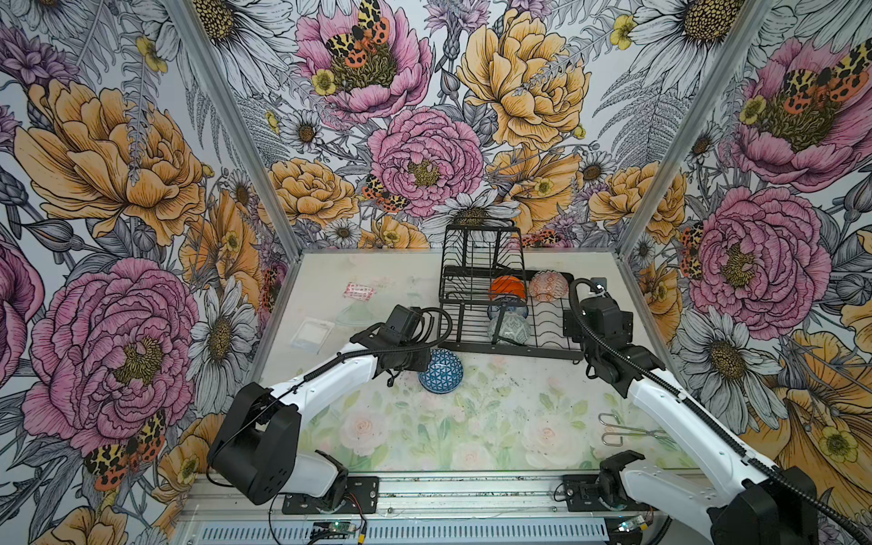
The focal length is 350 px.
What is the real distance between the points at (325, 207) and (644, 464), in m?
1.09
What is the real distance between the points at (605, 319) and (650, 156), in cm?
67.4
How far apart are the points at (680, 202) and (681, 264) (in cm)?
17.7
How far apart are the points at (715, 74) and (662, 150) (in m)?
0.21
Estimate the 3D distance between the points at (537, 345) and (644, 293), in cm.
48.3
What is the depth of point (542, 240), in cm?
125.5
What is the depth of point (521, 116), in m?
0.92
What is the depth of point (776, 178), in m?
0.70
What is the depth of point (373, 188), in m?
1.08
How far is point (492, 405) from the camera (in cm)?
88.9
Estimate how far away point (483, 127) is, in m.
0.94
